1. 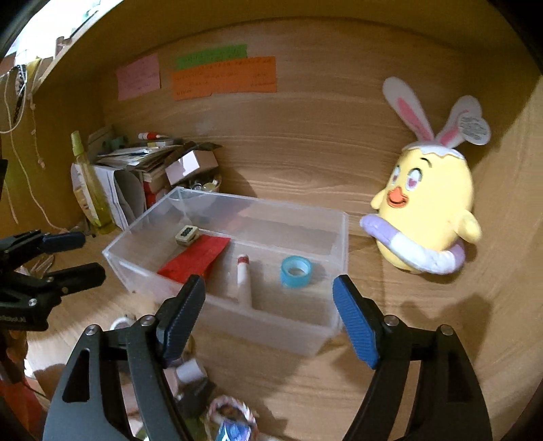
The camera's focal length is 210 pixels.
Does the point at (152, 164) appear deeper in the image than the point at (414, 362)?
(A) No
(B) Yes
B
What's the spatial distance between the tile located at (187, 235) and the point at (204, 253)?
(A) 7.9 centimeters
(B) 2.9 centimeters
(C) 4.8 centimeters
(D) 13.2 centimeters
C
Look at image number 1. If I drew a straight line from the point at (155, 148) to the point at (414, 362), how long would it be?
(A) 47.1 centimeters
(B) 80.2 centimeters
A
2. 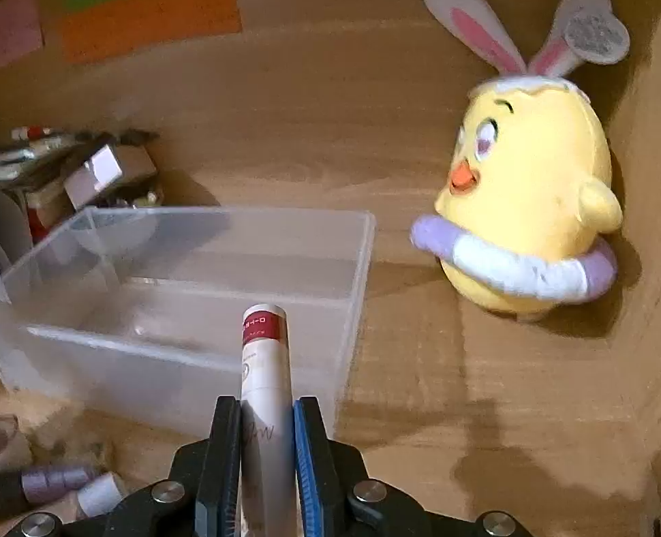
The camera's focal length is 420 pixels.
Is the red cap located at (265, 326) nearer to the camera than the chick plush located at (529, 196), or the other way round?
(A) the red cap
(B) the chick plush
A
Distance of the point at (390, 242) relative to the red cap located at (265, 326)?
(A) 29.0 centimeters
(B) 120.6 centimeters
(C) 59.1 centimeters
A
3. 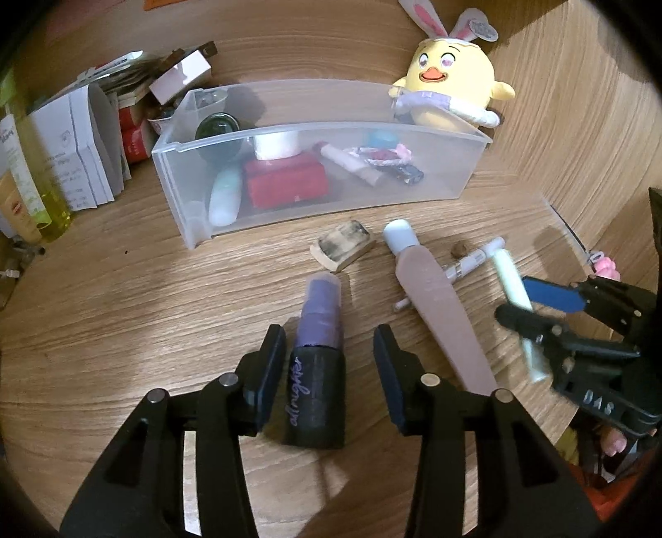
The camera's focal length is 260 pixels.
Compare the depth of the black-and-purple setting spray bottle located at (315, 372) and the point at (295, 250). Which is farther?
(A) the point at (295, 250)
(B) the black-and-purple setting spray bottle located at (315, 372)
A
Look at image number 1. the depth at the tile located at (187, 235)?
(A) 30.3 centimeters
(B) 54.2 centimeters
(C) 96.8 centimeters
A
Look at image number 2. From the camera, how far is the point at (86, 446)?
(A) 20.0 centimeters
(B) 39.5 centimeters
A
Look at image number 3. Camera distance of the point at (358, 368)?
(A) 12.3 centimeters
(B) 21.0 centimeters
A
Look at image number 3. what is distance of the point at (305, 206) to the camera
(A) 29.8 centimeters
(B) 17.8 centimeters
B
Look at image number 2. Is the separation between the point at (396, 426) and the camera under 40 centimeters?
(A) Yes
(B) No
A
